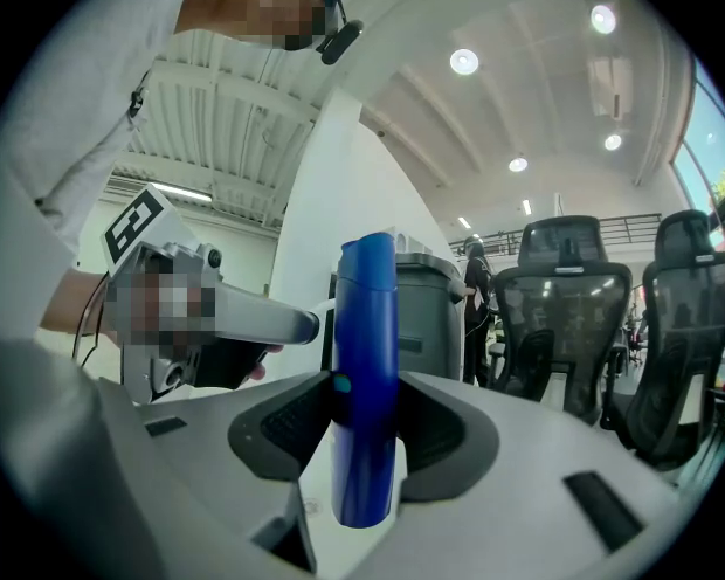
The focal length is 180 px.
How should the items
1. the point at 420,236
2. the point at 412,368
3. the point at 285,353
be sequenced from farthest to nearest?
the point at 420,236 → the point at 285,353 → the point at 412,368

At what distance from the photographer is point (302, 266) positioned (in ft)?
2.479

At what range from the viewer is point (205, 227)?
301.1 cm

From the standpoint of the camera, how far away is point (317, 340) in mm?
790

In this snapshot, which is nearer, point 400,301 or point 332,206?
point 400,301

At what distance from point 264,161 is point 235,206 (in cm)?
163.6

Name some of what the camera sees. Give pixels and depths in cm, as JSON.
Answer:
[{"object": "bottle", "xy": [366, 379], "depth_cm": 8.7}]

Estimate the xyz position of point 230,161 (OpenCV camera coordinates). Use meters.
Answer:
(-1.920, -1.861, 1.861)

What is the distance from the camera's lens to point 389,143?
157.01 inches

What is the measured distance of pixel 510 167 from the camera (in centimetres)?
352.4

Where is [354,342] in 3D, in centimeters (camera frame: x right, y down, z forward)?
(-0.4, 2.8, 9.2)

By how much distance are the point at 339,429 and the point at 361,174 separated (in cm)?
253.4

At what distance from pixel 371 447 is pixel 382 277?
0.100 m

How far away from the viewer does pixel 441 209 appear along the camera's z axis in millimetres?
5824

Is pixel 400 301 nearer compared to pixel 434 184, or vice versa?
pixel 400 301

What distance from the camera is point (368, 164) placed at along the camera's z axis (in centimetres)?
217.3

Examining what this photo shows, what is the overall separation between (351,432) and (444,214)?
7.022 metres

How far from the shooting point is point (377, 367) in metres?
0.088
